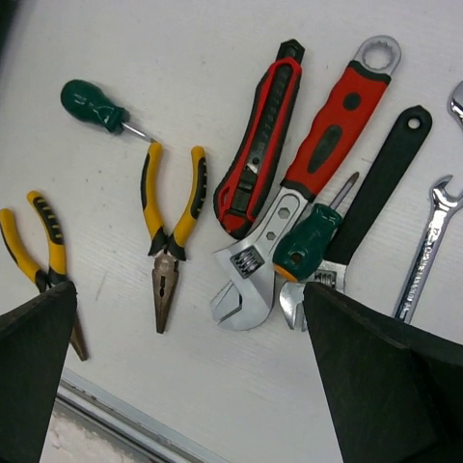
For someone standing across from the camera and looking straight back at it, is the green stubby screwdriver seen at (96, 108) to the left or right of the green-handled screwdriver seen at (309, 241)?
right
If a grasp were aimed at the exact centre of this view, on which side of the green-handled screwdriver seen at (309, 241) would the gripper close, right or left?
left
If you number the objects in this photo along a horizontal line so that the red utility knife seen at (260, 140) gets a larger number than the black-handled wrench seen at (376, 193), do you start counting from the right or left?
right
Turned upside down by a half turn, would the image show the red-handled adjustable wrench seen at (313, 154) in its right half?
no
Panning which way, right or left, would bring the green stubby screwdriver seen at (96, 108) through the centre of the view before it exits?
left
